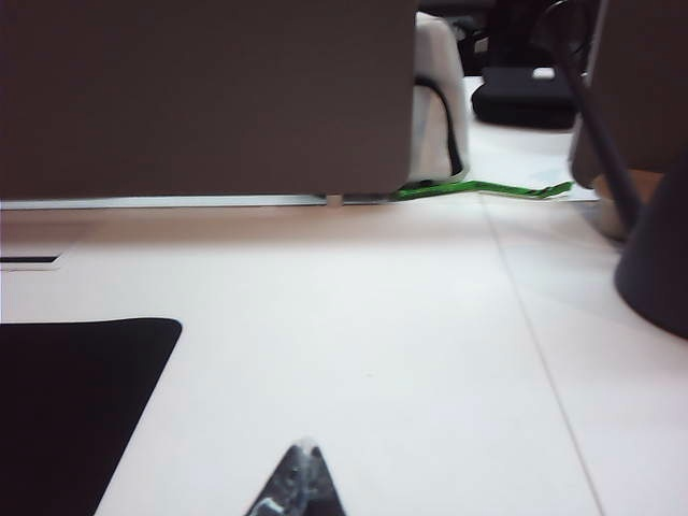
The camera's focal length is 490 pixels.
- Quick one: depth of the surface at x=191, y=297? Reply in plain English.
- That's 50.6 centimeters.
- From the camera, how far is the surface at x=341, y=52? Reply in plain English.
- 54.8 centimeters from the camera.
- Could you work out the distance between the surface at x=220, y=251 and the surface at x=187, y=254? Reply in plain English.
- Somewhere around 3.8 centimeters.
- Distance of the surface at x=187, y=254 from the lens? Reply in plain English.
- Approximately 57.7 centimeters.
